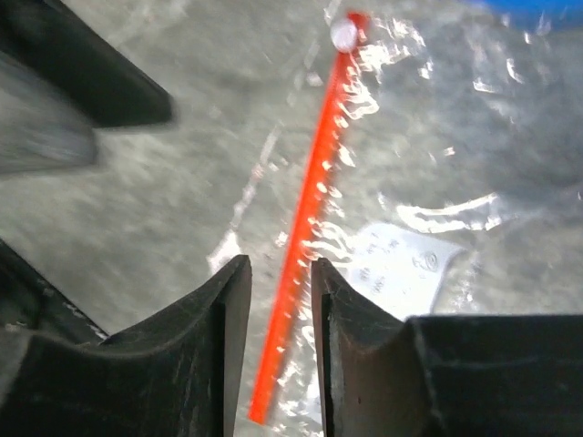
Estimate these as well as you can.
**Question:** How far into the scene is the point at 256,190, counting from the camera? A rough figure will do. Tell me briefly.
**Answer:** Maybe 10 inches.

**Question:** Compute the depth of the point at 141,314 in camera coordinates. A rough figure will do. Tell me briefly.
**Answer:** Roughly 12 inches.

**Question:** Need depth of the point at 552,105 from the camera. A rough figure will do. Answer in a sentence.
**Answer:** It's about 8 inches away.

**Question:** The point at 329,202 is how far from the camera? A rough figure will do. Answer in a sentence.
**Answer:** I'd say 10 inches.

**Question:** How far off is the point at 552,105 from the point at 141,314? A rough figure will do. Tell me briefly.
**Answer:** Close to 12 inches.

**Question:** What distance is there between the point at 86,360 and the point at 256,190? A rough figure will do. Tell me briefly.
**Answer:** Close to 9 inches.

